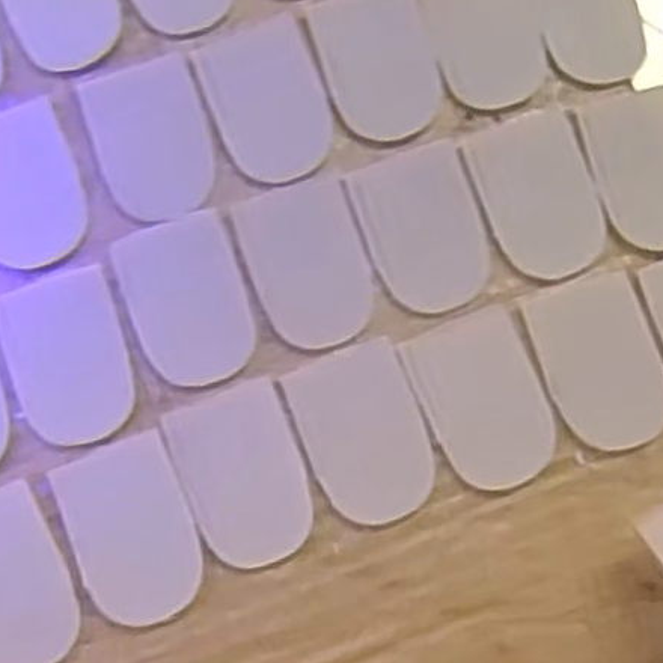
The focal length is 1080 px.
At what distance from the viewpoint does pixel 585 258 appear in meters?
0.311

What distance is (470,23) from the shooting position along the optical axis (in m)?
0.318

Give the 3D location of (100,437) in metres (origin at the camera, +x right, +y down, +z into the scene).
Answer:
(-0.064, 0.029, 0.299)

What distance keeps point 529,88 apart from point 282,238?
8.7 cm

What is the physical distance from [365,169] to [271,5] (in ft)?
0.190

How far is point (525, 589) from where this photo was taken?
30.0 cm

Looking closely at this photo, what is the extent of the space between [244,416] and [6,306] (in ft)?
0.242

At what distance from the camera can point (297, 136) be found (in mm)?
312

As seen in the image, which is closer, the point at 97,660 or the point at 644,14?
the point at 97,660

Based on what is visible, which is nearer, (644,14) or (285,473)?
(285,473)

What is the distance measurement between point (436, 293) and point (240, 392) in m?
0.062

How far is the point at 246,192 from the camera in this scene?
310 millimetres

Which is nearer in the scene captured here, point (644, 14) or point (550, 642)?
point (550, 642)

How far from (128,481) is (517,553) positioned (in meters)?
0.108

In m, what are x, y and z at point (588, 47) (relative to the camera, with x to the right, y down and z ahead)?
(0.077, -0.085, 0.321)

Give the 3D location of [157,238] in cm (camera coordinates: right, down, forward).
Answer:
(-4.9, -2.6, 30.6)

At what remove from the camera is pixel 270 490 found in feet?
0.972

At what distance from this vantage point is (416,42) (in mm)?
317

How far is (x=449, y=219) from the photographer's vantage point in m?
0.311

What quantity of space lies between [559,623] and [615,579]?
0.063 ft

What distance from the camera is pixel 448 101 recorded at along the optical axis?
1.040 feet
